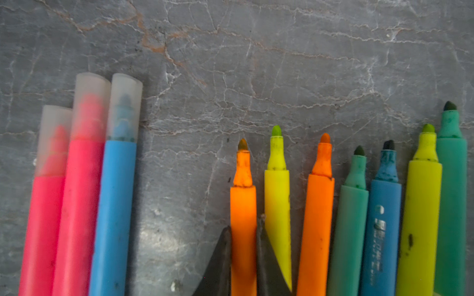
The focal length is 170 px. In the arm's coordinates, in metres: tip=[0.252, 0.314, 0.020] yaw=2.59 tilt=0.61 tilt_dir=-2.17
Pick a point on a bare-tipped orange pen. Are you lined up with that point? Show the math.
Bare-tipped orange pen: at (243, 202)
Going straight down, the gripper lands at: (241, 237)
Gap right in the picture ≈ 0.001 m
Gap up in the picture ≈ 0.019 m
Picture right, in the arm's axes = (cos(yaw), sin(yaw)) = (cos(2.59), sin(2.59)) = (-0.852, 0.524)
Picture up, in the arm's axes = (-sin(yaw), cos(yaw)) = (-0.524, -0.852)
Move = gap right * picture right + gap up * picture up = 0.001 * (-0.852, 0.524) + 0.019 * (-0.524, -0.852) = (-0.011, -0.016) m
New position = tip + move = (0.252, 0.314) + (-0.011, -0.016) = (0.241, 0.298) m
Length of the move = sqrt((-0.011)^2 + (-0.016)^2) = 0.019 m
Lined up (within 0.02 m)? 0.019 < 0.02, so yes
